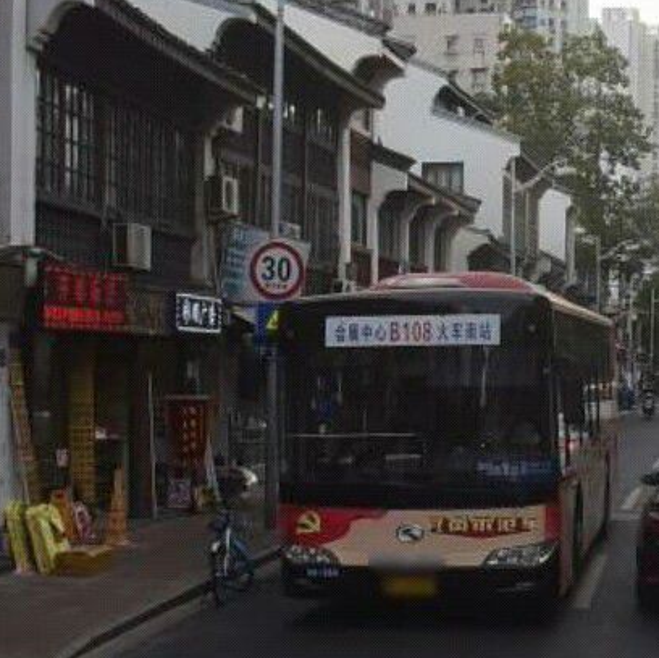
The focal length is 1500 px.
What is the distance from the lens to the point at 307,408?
41.0ft

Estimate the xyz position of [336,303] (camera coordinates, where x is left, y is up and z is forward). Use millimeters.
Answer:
(-61, 218, 12614)

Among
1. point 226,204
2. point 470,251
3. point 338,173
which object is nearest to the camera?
point 226,204

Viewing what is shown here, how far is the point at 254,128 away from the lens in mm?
27086

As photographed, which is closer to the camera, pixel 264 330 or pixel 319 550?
pixel 319 550

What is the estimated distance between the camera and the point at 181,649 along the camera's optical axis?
11545 mm

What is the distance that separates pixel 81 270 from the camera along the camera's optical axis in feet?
55.1

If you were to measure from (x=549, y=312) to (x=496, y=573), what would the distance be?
216 cm

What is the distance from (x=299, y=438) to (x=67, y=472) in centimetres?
695

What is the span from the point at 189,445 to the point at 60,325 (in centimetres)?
579

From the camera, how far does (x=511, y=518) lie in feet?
39.5

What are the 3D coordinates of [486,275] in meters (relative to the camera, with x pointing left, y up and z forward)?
(-1.40, 0.47, 13.33)

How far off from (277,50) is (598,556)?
28.4ft

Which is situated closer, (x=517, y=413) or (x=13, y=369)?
(x=517, y=413)

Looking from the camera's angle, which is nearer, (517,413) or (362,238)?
(517,413)

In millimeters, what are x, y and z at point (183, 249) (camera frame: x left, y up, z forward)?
(2205, 1194, 22561)

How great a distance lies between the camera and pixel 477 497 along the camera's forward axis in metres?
12.0

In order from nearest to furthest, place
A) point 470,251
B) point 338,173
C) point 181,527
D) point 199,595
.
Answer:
point 199,595, point 181,527, point 338,173, point 470,251

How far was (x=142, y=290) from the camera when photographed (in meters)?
19.2

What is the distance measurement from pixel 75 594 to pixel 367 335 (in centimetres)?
372

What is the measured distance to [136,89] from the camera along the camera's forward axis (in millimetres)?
20242

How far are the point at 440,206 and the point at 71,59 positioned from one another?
86.3 ft

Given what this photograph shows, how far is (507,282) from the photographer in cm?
1288
